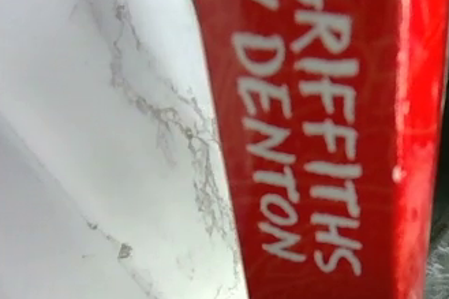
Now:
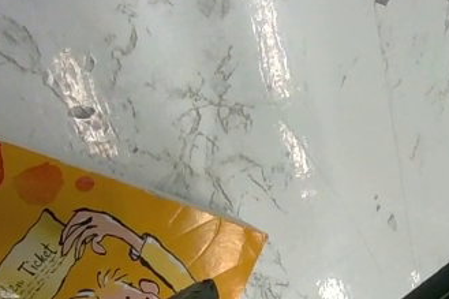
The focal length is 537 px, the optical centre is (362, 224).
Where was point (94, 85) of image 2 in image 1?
out of view
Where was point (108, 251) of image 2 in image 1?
out of view
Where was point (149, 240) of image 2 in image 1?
out of view
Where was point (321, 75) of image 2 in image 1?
out of view
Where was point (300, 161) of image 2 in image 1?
out of view
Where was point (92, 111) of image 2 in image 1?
out of view
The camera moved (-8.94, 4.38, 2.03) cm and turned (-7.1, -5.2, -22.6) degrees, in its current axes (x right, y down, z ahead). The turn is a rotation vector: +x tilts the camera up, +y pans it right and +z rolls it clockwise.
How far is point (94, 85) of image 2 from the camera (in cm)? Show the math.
In image 1: out of view, so can't triangulate
Depth by eye ≈ 16.6 cm
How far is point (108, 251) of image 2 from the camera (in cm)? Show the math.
In image 1: out of view, so can't triangulate
Depth by eye ≈ 15.6 cm
